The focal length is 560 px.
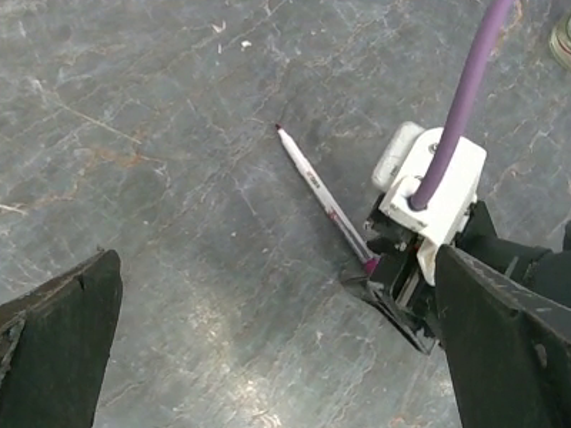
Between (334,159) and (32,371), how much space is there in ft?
1.226

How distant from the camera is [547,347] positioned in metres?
0.091

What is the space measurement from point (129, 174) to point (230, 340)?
0.134 metres

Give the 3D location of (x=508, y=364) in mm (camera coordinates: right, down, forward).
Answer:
(41, 27, 103)

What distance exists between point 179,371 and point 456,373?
0.888 ft

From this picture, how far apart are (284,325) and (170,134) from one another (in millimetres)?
161

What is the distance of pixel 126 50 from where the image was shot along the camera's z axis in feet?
1.331

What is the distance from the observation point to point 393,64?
0.500 metres

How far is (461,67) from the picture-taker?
0.531 metres

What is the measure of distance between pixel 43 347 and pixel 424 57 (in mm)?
481

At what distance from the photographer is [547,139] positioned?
1.823 ft

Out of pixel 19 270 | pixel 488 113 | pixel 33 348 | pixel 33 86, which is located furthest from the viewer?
pixel 488 113

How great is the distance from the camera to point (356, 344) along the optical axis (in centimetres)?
42.5

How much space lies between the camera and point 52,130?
1.226 ft

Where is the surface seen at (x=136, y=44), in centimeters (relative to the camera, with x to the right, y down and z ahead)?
(-11.1, -12.6, 41.0)

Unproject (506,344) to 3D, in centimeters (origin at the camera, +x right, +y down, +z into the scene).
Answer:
(4.1, 2.4, 10.4)

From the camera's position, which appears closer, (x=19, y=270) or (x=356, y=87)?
(x=19, y=270)

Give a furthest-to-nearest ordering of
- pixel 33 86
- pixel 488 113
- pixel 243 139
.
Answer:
pixel 488 113 → pixel 243 139 → pixel 33 86

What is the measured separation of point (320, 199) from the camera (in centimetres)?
43.5

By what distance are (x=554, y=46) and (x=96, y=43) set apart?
461mm

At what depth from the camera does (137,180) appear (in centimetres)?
38.8

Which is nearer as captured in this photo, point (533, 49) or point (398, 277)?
point (398, 277)

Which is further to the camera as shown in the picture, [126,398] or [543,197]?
[543,197]
